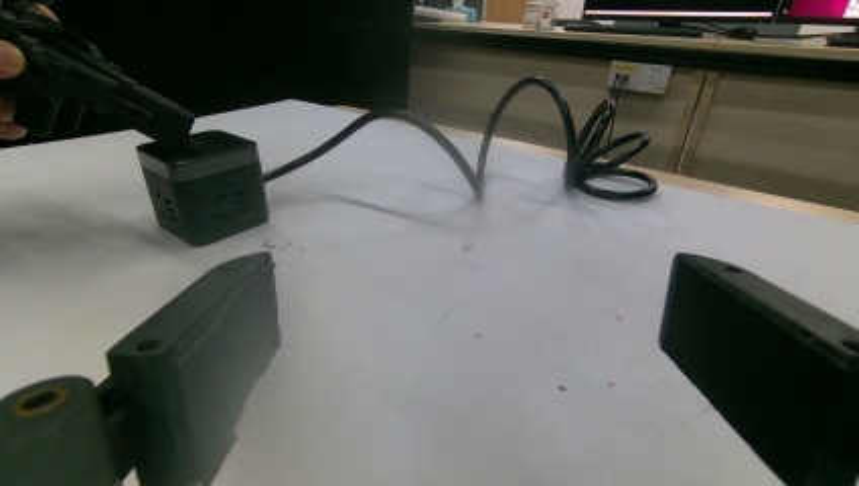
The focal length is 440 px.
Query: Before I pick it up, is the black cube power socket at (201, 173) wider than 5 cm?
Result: Yes.
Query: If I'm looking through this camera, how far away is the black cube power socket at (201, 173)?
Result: Roughly 0.267 m.
